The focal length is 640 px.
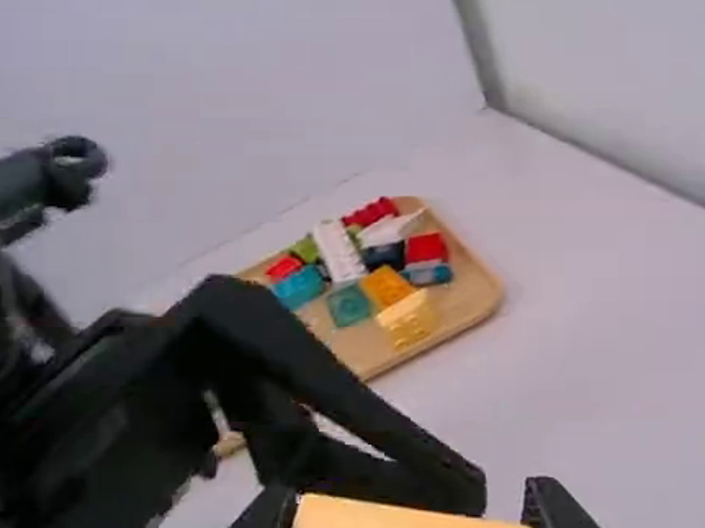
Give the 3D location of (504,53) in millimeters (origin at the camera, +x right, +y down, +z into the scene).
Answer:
(198, -274, 824)

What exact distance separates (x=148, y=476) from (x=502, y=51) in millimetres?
782

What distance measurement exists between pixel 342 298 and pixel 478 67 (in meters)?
0.450

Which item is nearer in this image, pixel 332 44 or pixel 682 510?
pixel 682 510

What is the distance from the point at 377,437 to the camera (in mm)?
150

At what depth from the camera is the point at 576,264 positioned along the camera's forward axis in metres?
0.532

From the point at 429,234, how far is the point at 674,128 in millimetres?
252

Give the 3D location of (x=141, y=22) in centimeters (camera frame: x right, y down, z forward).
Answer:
(-23.1, -26.7, 73.7)

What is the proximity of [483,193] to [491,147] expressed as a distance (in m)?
0.112

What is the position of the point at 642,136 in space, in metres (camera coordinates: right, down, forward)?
(0.285, -0.126, 0.610)

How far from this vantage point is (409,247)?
60.4cm

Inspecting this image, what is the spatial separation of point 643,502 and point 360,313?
1.005 feet

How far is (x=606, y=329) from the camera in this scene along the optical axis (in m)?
0.457

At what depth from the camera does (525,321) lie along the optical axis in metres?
0.500

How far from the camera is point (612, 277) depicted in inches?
19.69

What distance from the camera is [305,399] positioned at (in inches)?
6.18

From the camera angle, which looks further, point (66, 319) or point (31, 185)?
point (66, 319)

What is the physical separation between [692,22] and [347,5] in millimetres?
429

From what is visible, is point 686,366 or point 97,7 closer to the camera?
point 686,366

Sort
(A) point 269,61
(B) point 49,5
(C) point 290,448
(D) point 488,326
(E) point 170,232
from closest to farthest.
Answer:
(C) point 290,448
(D) point 488,326
(B) point 49,5
(A) point 269,61
(E) point 170,232

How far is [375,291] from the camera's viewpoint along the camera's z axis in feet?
1.878

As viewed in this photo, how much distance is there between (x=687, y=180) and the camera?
0.572 m

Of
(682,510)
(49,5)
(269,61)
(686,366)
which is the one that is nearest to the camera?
(682,510)
